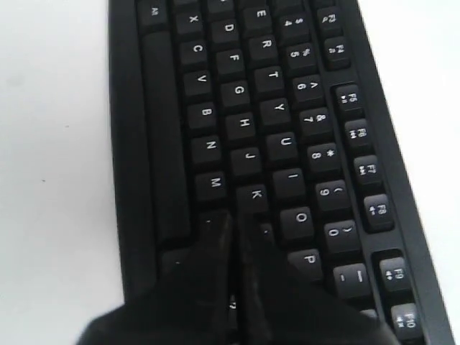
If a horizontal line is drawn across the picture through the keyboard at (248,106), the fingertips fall below it.
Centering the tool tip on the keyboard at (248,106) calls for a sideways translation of 0.9 cm to the right.
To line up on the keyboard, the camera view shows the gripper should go up.
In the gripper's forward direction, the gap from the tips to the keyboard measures 8.2 cm.
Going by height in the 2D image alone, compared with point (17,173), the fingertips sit lower.
